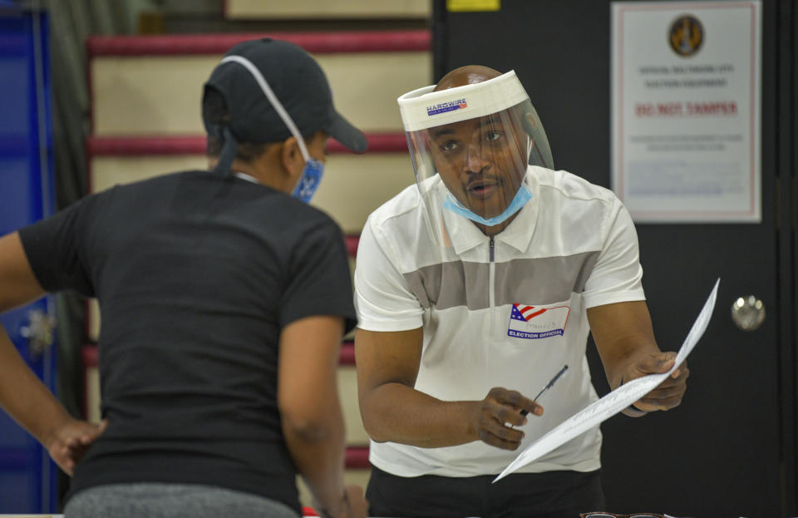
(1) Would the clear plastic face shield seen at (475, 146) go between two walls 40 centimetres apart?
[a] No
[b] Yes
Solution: [b]
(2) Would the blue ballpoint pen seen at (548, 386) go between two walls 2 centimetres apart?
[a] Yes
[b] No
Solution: [a]
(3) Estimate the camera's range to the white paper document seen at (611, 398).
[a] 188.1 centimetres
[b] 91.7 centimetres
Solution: [a]
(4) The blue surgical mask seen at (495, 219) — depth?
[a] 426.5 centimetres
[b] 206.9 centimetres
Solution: [b]
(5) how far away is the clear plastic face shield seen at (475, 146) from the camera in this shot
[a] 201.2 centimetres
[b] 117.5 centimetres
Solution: [a]
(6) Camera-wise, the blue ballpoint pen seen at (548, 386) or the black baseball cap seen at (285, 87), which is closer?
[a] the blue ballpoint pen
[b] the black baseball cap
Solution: [b]
